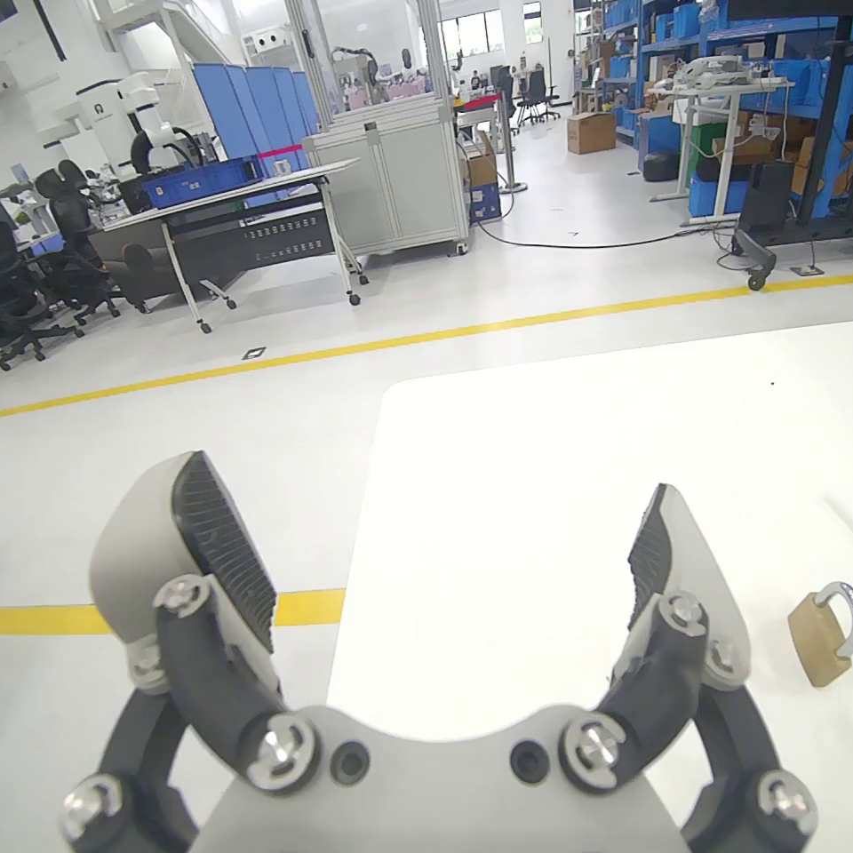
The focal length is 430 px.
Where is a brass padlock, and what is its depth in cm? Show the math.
Pixel: (825, 653)
Edges: (812, 593), (849, 666)
Span in the image = √((849 - 812)² + (666 - 593)²) = 82 px
Actual span ≈ 4.1 cm
Distance = focal length × actual span / span in the image = 430 × 4.1 / 82 = 21.5 cm
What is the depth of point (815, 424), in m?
0.365
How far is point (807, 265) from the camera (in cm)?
202.6
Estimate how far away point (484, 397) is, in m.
0.477
